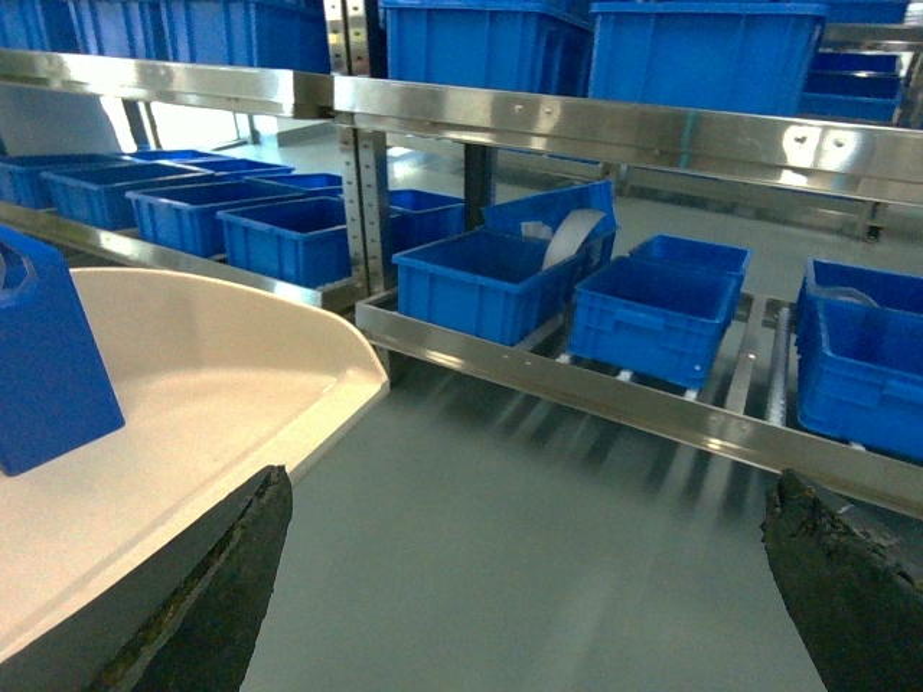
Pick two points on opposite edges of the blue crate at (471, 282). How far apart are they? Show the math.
Physical size ≈ 44.7 cm
Edge pixels: (399, 267), (564, 301)
Size in the image = √((564 − 399)² + (301 − 267)²) = 168 px
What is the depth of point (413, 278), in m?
1.41
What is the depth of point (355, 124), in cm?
127.9
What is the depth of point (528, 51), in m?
1.05
